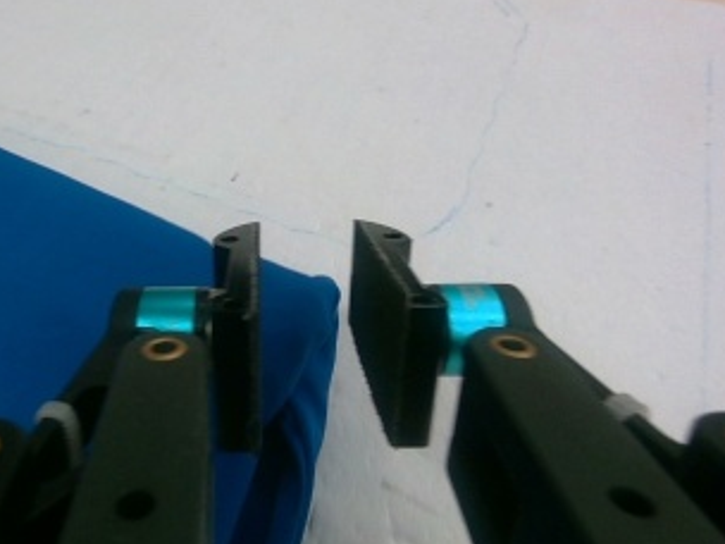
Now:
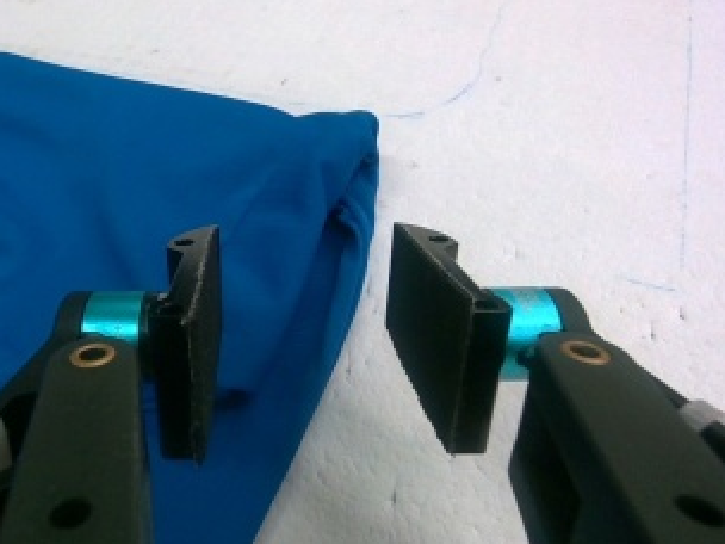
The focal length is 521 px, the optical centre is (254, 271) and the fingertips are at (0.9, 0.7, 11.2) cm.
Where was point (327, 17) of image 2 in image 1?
[295, 88]
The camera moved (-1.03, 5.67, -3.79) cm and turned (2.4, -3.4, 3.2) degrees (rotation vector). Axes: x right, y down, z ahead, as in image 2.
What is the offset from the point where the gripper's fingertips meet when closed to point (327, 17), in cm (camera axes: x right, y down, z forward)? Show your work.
Same point in image 1: (295, 88)
Lens distortion: small
Without the rotation = (295, 88) rotated by (-2.4, 3.4, -3.2) degrees = (316, 108)
Parallax in y = 108 - 17 = 91 px
Pixels from centre = 108 - 271 = -163 px
Depth = (focal length × move down - pixels from centre × move ahead) / parallax = (521 × 5.67 - (-163) × (-3.79)) / 91 = (2954.07 - 617.77) / 91 = 2336.3 / 91 = 25.7 cm
Right of the camera = (x - centre x) × depth / focal length = (327 - 254) × 25.7 / 521 = 3.6 cm
Down from the camera = (y - centre y) × depth / focal length = (17 - 271) × 25.7 / 521 = -12.5 cm
From the fingertips = (right, down, depth) - fingertips = (3.6, -12.5, 25.7) - (0.9, 0.7, 11.2) = (2.7, -13.2, 14.5) cm
Between the fingers? no
